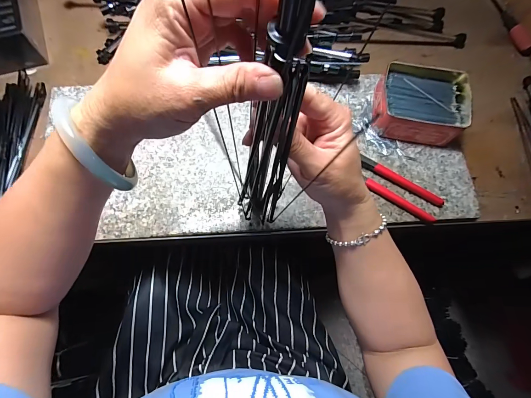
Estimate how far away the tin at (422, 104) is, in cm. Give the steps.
Edge pixels: (372, 104), (472, 104)
Physical span ~ 15.0 cm
Span in the image = 472 - 372 = 100 px
Focal length ~ 280 px
Depth = focal length * physical span / span in the image = 280 * 15.0 / 100 = 42.0 cm
